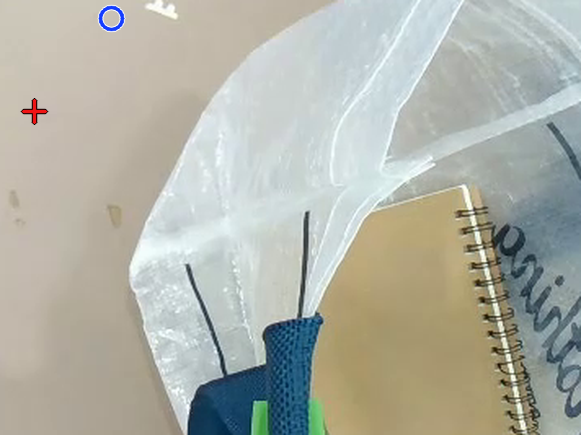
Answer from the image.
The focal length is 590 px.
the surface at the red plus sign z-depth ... 33 centimeters.
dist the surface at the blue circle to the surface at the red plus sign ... 8 centimeters.
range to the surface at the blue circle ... 35 centimeters.
